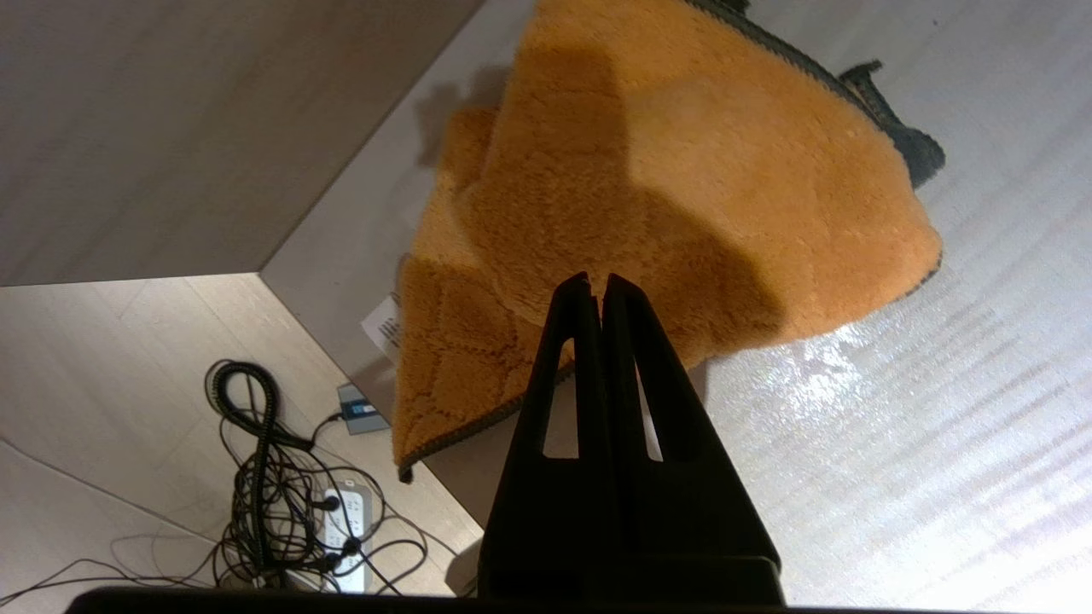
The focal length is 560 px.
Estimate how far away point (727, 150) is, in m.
0.155
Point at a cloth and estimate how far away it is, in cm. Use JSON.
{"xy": [682, 196], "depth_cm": 15.8}
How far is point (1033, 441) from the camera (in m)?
0.198
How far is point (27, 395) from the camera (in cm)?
122.4
